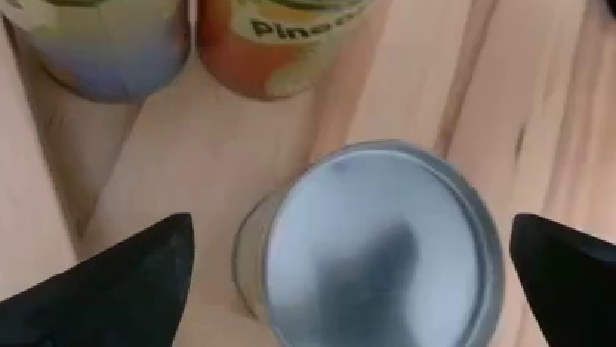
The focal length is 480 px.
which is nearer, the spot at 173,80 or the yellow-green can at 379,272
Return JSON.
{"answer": "yellow-green can at 379,272"}

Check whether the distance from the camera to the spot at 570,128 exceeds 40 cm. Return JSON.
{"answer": false}

